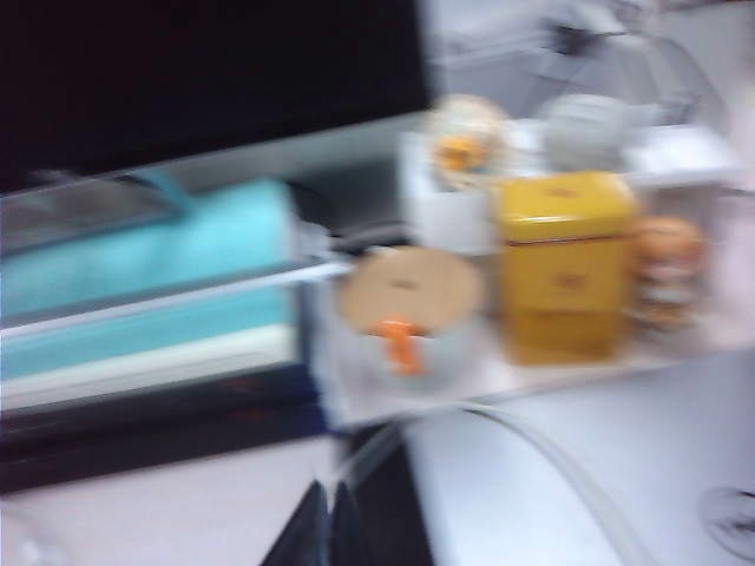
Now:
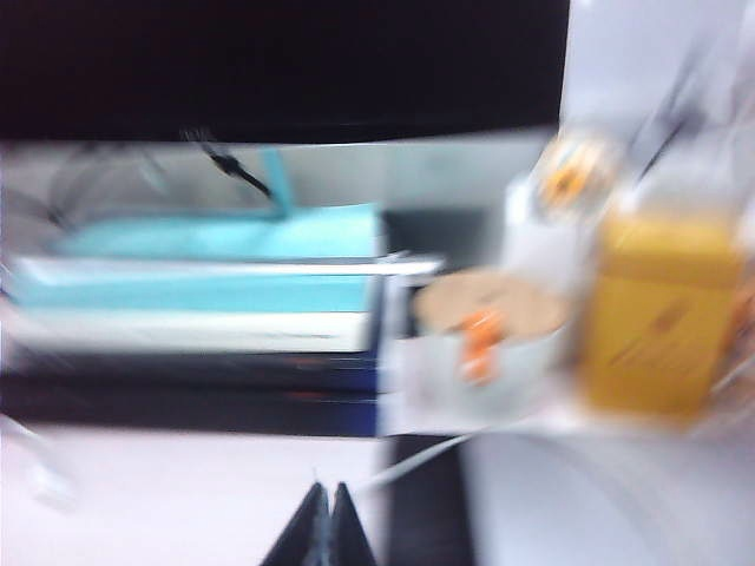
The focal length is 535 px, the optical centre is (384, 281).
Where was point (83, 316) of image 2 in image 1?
[9, 385]
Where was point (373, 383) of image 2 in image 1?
[312, 389]
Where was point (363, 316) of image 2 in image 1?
[289, 326]
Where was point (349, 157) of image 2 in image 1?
hidden
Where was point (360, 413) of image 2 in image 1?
[307, 418]
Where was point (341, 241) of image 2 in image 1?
[251, 243]
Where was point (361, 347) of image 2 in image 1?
[293, 357]
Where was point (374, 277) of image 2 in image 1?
[289, 286]
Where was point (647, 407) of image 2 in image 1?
[564, 353]
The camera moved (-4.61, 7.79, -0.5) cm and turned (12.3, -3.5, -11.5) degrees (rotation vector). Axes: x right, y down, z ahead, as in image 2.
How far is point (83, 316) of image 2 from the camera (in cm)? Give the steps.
In image 1: (9, 385)
Lens distortion: small
Corrected for the turn = (9, 385) rotated by (-12.3, 3.5, 11.5) degrees = (14, 426)
Parallax in y = 426 - 316 = 110 px
Pixels from centre = 426 - 281 = 145 px
Depth = (focal length · move down - pixels from centre · move ahead) / parallax = (535 · 7.79 - 145 · (-0.5)) / 110 = (4167.65 - (-72.5)) / 110 = 4240.15 / 110 = 38.5 cm
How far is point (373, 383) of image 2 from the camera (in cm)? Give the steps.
In image 1: (312, 389)
Lens distortion: small
Corrected for the turn = (312, 389) rotated by (-12.3, 3.5, 11.5) degrees = (308, 499)
Parallax in y = 499 - 383 = 116 px
Pixels from centre = 499 - 281 = 218 px
Depth = (focal length · move down - pixels from centre · move ahead) / parallax = (535 · 7.79 - 218 · (-0.5)) / 116 = (4167.65 - (-109)) / 116 = 4276.65 / 116 = 36.9 cm
